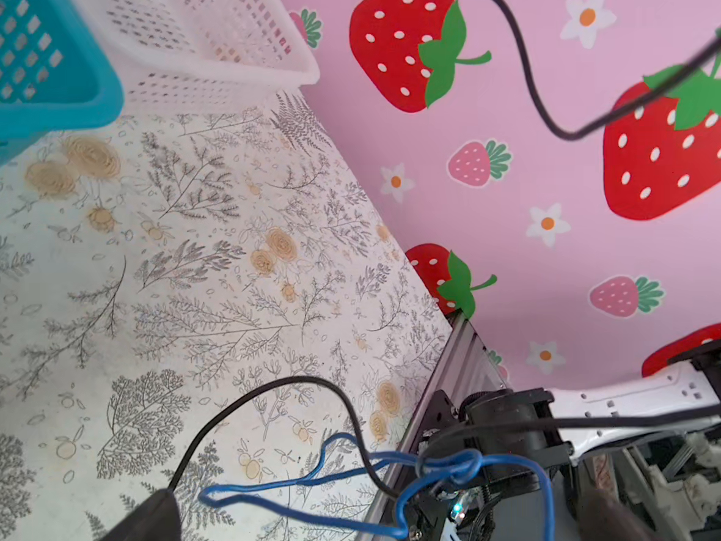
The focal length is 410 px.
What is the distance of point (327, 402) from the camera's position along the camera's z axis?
400 millimetres

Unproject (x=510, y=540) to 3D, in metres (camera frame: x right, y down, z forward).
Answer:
(0.195, 0.327, 0.515)

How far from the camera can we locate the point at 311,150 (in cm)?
59.6

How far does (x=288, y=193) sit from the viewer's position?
50.6 centimetres

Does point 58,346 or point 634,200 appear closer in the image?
point 58,346

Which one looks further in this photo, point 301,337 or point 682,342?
point 682,342

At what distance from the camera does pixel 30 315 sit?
26.0 centimetres

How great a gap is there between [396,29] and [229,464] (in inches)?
23.29

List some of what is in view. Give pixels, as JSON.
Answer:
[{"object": "knotted blue cable", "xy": [454, 467]}]

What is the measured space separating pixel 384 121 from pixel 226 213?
36.0 cm

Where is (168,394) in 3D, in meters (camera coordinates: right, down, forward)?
(-0.134, 0.082, 0.296)

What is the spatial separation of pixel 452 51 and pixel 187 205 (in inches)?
17.25

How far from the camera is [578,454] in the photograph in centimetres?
37.9

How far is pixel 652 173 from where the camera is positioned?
0.540 m

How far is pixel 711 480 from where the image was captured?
41.78 inches

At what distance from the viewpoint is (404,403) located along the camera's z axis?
48.6 centimetres

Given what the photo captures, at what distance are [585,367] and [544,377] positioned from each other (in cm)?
7.0

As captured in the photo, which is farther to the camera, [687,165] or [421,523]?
[687,165]
